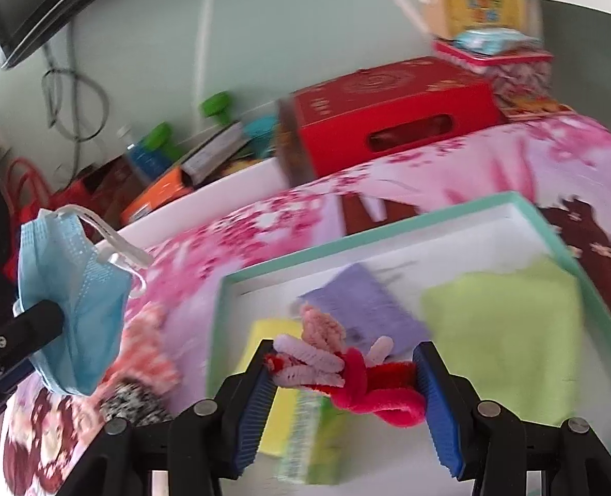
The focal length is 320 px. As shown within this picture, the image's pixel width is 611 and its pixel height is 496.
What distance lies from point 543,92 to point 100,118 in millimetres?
997

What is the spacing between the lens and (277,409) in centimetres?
18.7

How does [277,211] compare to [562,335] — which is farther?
[277,211]

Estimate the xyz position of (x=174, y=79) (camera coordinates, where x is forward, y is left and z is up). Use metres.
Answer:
(0.601, 0.305, 0.378)

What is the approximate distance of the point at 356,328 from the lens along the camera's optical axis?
8.64 inches

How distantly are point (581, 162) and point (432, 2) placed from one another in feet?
1.487

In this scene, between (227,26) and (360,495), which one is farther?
(227,26)

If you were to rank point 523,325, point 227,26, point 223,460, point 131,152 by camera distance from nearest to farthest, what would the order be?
point 223,460, point 523,325, point 227,26, point 131,152

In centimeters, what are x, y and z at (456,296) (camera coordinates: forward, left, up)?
(22.1, -11.4, -3.7)

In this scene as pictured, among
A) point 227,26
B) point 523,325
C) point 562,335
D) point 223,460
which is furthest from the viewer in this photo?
point 227,26

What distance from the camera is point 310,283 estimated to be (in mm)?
295

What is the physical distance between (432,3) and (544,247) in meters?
0.563

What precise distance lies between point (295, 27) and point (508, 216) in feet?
1.890

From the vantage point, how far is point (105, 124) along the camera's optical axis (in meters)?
0.634

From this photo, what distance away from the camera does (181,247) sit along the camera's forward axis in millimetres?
426

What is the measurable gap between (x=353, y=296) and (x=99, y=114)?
76.1 centimetres

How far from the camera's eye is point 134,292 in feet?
1.300

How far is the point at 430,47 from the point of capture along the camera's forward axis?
585 millimetres

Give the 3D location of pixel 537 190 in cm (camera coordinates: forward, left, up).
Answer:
(26.2, -23.9, 6.4)

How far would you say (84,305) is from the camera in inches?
5.27

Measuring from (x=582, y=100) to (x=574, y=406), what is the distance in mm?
1066

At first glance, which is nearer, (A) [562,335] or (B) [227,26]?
(A) [562,335]

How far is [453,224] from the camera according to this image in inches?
10.42
